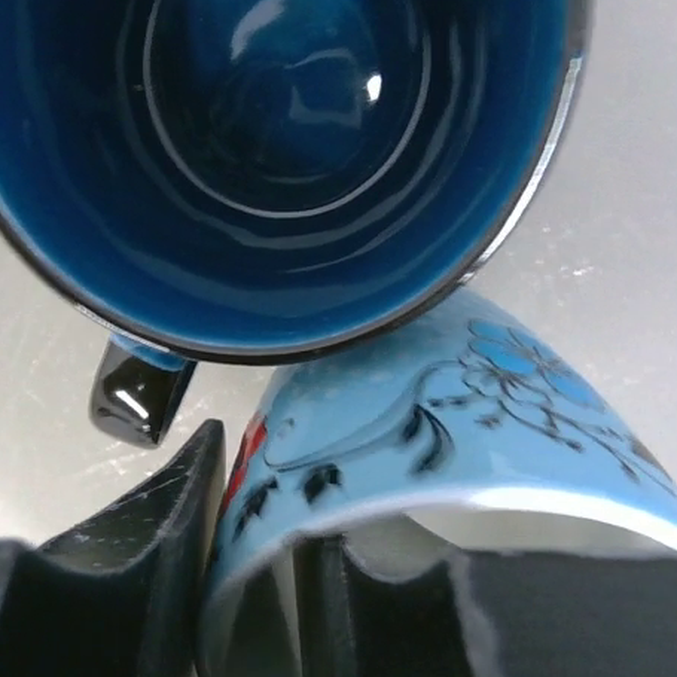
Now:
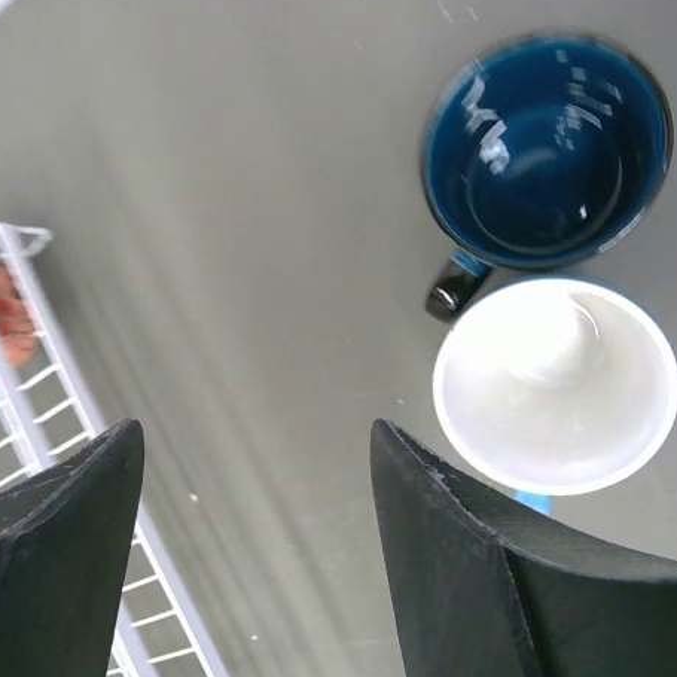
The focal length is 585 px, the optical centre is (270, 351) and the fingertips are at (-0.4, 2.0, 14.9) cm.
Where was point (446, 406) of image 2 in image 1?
out of view
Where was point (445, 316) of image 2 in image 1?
[136, 437]
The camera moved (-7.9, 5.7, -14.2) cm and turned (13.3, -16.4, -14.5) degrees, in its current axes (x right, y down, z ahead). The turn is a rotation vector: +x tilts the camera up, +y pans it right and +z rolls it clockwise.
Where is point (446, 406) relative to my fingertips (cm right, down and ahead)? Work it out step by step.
Match in image 1: out of view, so can't triangulate
Depth ≈ 22.4 cm
Right of the camera = (x - centre x) * depth / focal length = (446 - 270) * 22.4 / 585 = 6.7 cm
Down from the camera = (y - centre y) * depth / focal length = (406 - 351) * 22.4 / 585 = 2.1 cm
Offset = (right, down, depth) - fingertips = (6.7, 2.1, 22.4) - (-0.4, 2.0, 14.9) = (7.1, 0.1, 7.5) cm
Is that point where the fingertips would close? no
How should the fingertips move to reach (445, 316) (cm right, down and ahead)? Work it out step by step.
Match in image 1: (136, 437)
Lens distortion: small
With the camera's turn undone = (136, 437) rotated by (-13.3, 16.4, 14.5) degrees = (267, 561)
Shift in y = 561 - 316 = 245 px
Pixels from centre = 561 - 351 = 210 px
Depth = (focal length * move down - pixels from centre * move ahead) / shift = (585 * 5.7 - 210 * (-14.2)) / 245 = (3334.5 - (-2982)) / 245 = 6316.5 / 245 = 25.8 cm
Right of the camera = (x - centre x) * depth / focal length = (445 - 270) * 25.8 / 585 = 7.7 cm
Down from the camera = (y - centre y) * depth / focal length = (316 - 351) * 25.8 / 585 = -1.5 cm
Offset = (right, down, depth) - fingertips = (7.7, -1.5, 25.8) - (-0.4, 2.0, 14.9) = (8.1, -3.5, 10.9) cm
Is that point where the fingertips would close? no
